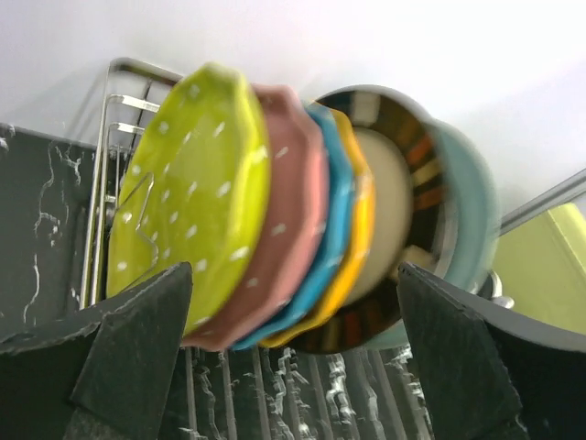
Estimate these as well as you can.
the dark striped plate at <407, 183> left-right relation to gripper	Right.
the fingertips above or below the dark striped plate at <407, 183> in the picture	Below.
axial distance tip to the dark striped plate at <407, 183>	11 cm.
